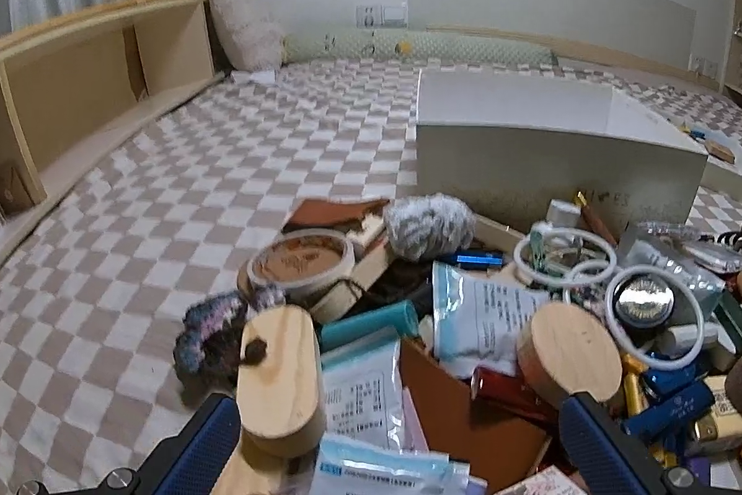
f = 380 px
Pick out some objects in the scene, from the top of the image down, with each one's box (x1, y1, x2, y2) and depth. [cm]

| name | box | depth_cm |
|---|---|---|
| white cardboard box | [417, 70, 707, 233] | 30.1 |
| gray yarn ball | [383, 194, 475, 262] | 26.6 |
| brown leather notebook | [283, 198, 390, 232] | 37.1 |
| white plastic ring | [513, 228, 617, 290] | 24.8 |
| white medicine packet | [433, 262, 550, 379] | 21.0 |
| teal cylindrical tube | [319, 300, 418, 352] | 20.7 |
| wooden oval block | [517, 302, 622, 407] | 18.9 |
| wooden oval block | [236, 306, 325, 458] | 17.5 |
| white medicine packet | [320, 328, 405, 452] | 19.4 |

